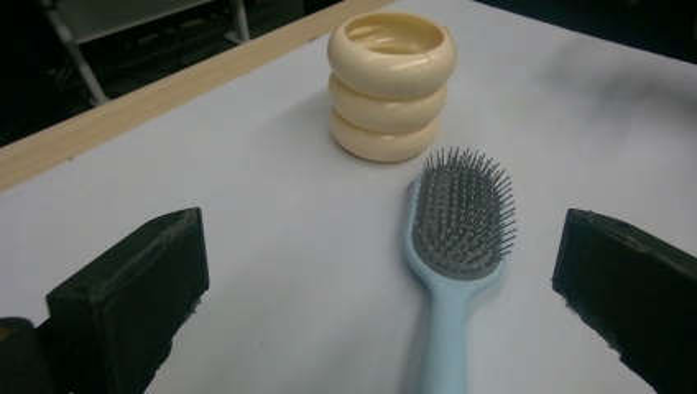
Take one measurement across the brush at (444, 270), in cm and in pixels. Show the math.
Real span ≈ 5.7 cm
Edges: (413, 268), (499, 276)
Span in the image = √((499 - 413)² + (276 - 268)²) = 86 px
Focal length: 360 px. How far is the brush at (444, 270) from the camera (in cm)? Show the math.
Depth = focal length × real span / span in the image = 360 × 5.7 / 86 = 23.9 cm
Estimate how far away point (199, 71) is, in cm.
45.8
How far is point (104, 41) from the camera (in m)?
1.72
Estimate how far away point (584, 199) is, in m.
0.30
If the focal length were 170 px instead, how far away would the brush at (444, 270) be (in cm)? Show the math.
Depth = focal length × real span / span in the image = 170 × 5.7 / 86 = 11.3 cm
